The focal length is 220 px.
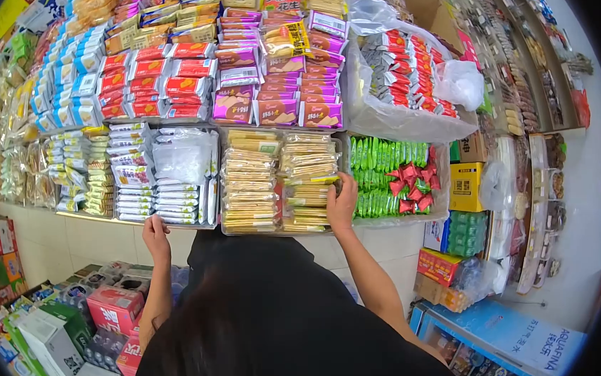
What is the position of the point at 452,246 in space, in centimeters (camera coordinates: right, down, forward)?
(116.9, 44.7, 133.7)

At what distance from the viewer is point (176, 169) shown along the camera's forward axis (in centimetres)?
43.1

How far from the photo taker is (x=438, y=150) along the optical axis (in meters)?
0.697

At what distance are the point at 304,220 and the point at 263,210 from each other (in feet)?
0.395

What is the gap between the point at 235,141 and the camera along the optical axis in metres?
0.453

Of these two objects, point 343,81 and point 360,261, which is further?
point 343,81

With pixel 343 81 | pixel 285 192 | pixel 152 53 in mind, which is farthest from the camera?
pixel 285 192

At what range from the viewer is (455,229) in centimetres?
134.2

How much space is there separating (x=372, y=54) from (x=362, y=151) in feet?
1.016

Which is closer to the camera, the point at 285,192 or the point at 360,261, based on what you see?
the point at 360,261

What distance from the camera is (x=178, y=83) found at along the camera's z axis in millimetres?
322

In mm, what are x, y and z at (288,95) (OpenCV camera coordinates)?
(-23, -184, 412)

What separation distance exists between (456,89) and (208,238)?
2.569 feet

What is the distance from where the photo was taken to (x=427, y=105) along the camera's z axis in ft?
1.729

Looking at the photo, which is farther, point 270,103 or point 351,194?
point 351,194

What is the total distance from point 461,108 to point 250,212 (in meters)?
0.725

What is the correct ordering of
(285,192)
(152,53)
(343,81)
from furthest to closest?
(285,192)
(343,81)
(152,53)

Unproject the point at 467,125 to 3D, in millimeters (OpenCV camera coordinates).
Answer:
(527, -188, 517)

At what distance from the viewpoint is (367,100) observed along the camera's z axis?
0.424 m

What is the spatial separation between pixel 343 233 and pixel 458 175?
1338mm

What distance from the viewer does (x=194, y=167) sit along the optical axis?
44.1cm

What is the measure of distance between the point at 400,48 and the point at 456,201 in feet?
4.309

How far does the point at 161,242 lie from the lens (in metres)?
0.410
